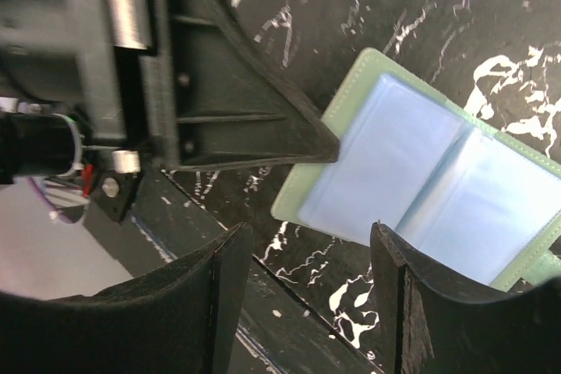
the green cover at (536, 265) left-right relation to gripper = right
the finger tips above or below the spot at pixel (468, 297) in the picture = above
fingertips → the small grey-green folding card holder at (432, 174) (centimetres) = 9.0
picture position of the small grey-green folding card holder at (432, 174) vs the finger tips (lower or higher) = higher
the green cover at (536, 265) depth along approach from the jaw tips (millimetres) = 8
